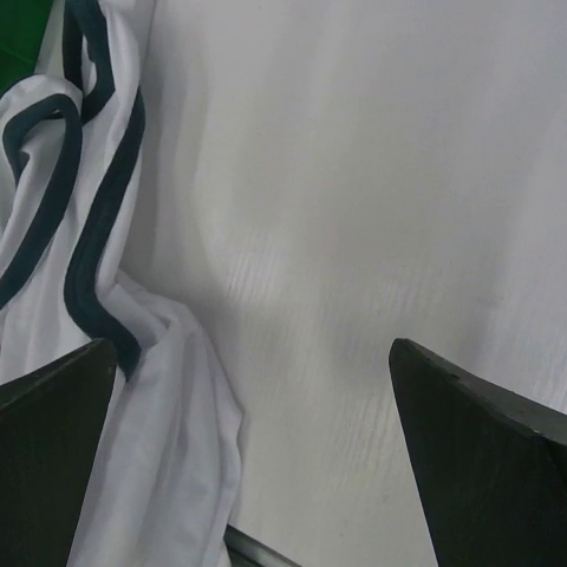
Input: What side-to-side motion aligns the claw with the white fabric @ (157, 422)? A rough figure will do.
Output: Left: 2 in.
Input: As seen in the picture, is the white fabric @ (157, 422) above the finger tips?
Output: No.
